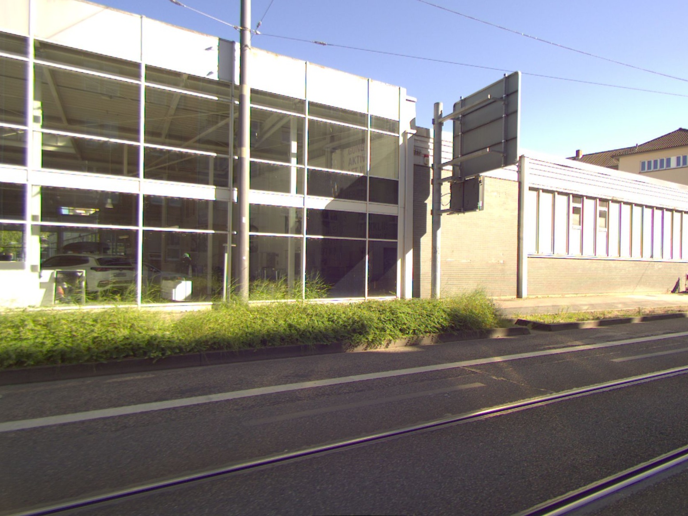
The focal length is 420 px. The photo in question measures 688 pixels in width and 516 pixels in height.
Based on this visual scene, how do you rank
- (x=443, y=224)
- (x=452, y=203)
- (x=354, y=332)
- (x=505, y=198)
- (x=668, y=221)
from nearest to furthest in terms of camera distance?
(x=354, y=332), (x=452, y=203), (x=443, y=224), (x=505, y=198), (x=668, y=221)

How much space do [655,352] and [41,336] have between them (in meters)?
9.34

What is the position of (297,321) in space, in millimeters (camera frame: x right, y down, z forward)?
(-792, 1068, 7390)

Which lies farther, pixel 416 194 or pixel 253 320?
pixel 416 194

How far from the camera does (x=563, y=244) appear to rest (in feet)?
61.2

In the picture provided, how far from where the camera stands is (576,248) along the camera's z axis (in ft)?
62.8

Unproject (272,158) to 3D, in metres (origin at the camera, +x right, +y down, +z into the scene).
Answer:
(-2.03, -2.75, 12.27)

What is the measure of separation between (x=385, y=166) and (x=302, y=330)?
9.14 meters

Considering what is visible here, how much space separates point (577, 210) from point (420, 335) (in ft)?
48.6

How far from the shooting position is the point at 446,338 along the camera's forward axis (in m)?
8.46

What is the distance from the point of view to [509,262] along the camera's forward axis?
16948 mm

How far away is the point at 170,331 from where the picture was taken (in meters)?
6.58

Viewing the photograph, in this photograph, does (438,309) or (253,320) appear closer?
(253,320)

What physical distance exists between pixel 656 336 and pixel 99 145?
22843 millimetres

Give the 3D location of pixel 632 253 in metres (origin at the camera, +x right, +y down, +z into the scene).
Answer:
(15.07, -0.24, 21.35)

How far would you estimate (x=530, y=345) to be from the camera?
7.56m

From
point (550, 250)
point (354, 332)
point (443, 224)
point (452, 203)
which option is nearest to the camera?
point (354, 332)

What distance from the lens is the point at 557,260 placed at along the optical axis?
60.4 feet

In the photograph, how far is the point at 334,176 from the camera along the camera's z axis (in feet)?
56.2

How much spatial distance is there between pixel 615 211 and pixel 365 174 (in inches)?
578

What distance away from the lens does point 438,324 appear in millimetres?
8710

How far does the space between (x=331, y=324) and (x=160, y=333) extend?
2.79 m

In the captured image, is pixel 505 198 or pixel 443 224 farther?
pixel 505 198
